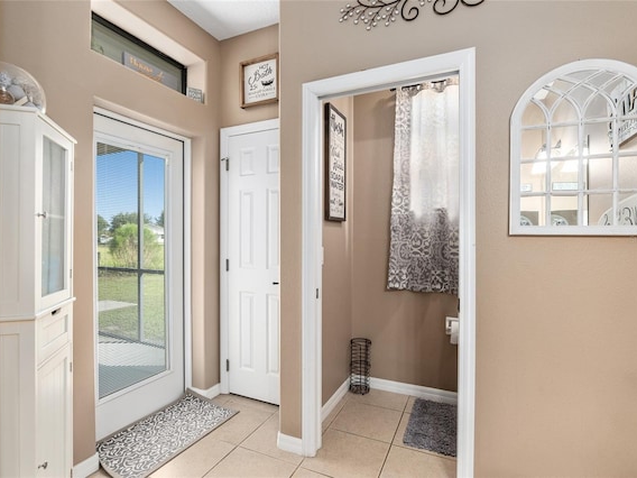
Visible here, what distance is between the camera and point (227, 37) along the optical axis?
2809 millimetres

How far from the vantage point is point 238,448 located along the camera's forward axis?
6.90 feet

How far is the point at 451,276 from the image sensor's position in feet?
8.82

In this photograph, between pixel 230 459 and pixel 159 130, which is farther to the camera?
pixel 159 130

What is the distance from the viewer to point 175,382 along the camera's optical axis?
2.66 metres

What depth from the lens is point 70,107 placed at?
5.93 feet

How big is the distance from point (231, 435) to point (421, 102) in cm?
278

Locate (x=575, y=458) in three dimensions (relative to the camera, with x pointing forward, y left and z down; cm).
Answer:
(153, -113, 96)

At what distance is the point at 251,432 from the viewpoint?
7.47 feet

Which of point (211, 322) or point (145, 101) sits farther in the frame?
point (211, 322)

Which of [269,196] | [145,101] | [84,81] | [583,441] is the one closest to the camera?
[583,441]

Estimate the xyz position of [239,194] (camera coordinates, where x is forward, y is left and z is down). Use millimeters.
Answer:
(2773, 645, -360)

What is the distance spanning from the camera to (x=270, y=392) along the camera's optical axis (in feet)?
8.75

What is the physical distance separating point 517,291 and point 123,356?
7.96 ft

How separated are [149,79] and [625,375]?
3.03m

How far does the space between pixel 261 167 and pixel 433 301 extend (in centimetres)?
175

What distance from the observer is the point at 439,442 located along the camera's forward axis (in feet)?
7.17

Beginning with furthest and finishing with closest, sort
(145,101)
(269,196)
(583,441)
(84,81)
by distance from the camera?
(269,196) → (145,101) → (84,81) → (583,441)

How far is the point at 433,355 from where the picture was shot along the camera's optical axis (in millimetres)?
2800

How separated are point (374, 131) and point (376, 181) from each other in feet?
1.39

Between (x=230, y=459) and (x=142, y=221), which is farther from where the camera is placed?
(x=142, y=221)

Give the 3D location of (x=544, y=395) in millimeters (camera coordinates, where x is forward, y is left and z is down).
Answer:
(1572, -1020, 707)

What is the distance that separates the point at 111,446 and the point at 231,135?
2.31 m
